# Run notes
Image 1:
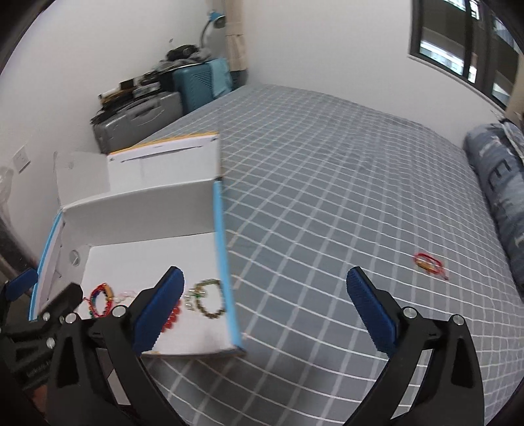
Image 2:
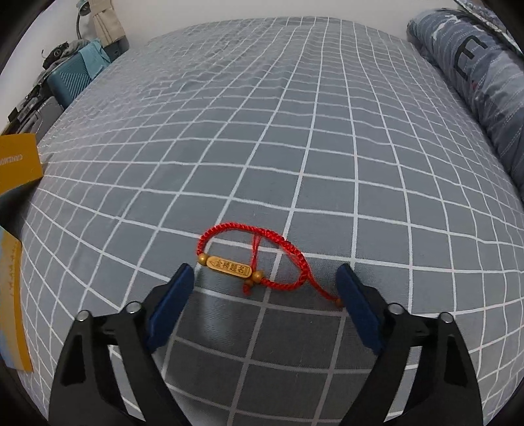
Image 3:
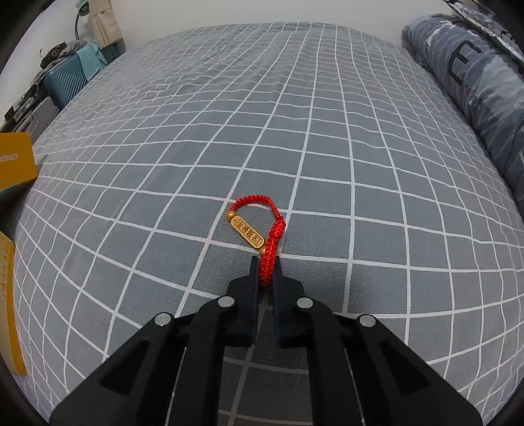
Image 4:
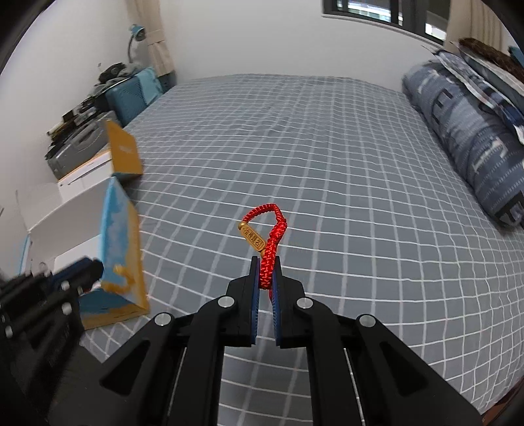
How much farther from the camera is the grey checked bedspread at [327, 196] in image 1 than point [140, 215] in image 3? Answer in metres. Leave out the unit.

0.314

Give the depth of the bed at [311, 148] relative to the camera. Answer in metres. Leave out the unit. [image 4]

0.532

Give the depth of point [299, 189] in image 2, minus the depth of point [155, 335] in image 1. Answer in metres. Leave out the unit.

0.096

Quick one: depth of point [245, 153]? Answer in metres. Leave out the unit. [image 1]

0.598

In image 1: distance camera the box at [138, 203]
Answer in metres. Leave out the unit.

0.284

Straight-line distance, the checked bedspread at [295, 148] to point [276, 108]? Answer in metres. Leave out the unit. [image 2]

0.087

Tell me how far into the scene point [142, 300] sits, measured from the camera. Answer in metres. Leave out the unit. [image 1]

0.071

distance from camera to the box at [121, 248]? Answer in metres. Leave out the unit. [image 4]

0.252

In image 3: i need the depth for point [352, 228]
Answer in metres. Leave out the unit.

0.142

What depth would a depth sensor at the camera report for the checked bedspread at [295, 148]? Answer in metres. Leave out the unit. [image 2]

0.193

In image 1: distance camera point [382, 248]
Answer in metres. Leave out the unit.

0.357

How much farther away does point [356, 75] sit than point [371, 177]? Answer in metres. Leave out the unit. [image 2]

0.140

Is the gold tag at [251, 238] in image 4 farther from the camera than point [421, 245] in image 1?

no

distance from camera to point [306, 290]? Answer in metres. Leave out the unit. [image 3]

0.116

